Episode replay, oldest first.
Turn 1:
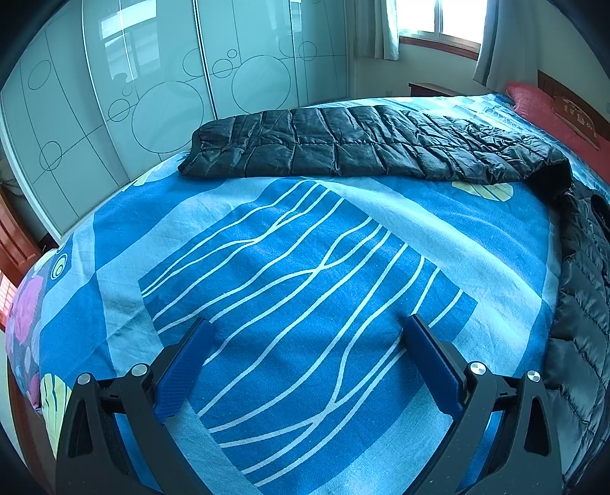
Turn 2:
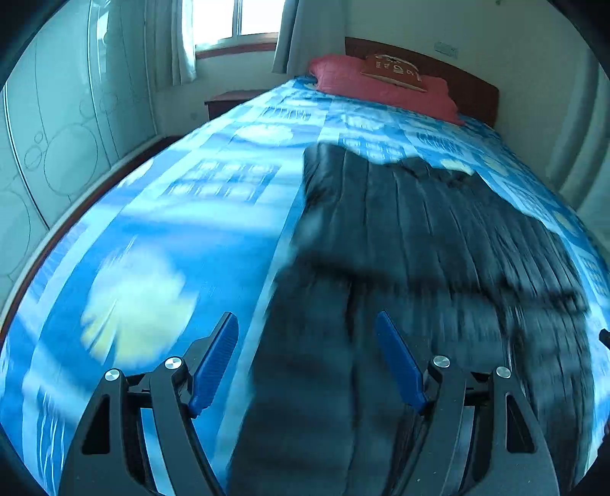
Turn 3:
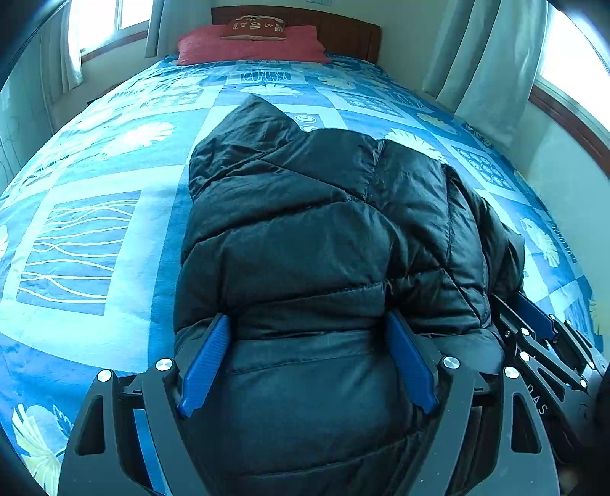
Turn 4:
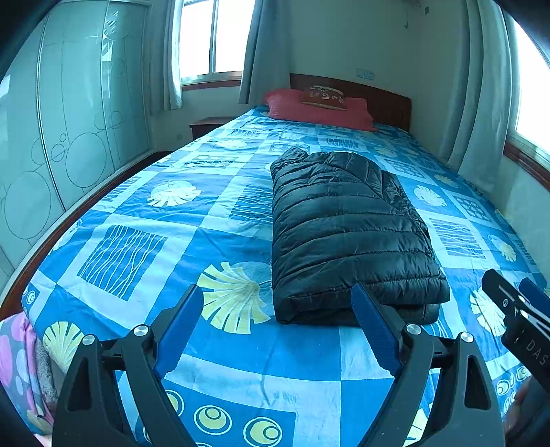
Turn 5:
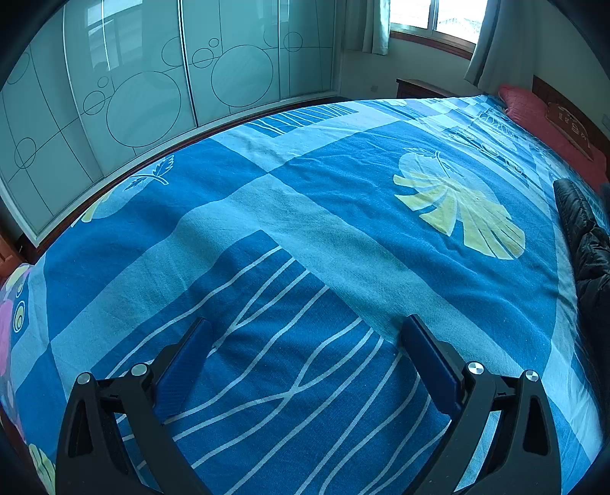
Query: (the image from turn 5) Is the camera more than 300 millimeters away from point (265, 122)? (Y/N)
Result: N
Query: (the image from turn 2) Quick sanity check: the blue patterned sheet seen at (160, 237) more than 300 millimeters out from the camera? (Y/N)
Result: N
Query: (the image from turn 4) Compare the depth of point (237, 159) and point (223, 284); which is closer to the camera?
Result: From the camera's viewpoint, the closer of point (237, 159) and point (223, 284) is point (223, 284).
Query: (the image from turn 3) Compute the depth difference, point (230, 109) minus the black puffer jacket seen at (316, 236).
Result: Point (230, 109) is more remote from the camera than the black puffer jacket seen at (316, 236) by 250 millimeters.
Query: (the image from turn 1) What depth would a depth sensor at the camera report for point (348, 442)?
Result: The camera depth at point (348, 442) is 74 millimeters.
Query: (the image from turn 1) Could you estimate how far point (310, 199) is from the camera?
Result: The distance from the camera to point (310, 199) is 161 millimeters.
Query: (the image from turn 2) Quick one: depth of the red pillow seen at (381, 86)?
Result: The distance between the camera and the red pillow seen at (381, 86) comes out to 925 millimeters.
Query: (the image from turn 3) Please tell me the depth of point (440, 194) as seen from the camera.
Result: The z-distance from the camera to point (440, 194) is 121 millimeters.
